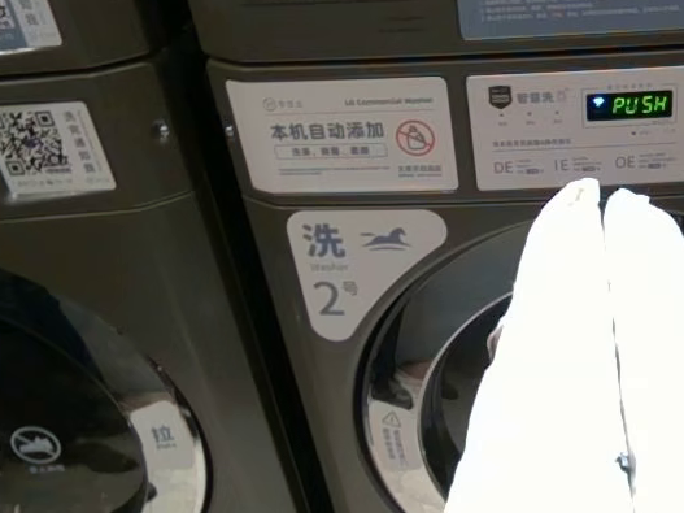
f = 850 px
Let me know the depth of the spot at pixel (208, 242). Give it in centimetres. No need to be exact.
89 centimetres, roughly.
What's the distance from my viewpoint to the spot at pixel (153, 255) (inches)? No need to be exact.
35 inches.
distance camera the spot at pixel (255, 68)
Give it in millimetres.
Close to 740 millimetres.
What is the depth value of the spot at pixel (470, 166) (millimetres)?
The spot at pixel (470, 166) sits about 735 millimetres away.
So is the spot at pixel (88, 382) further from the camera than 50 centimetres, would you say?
yes
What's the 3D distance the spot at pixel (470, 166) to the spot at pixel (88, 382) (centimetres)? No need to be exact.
Straight line: 50 centimetres.
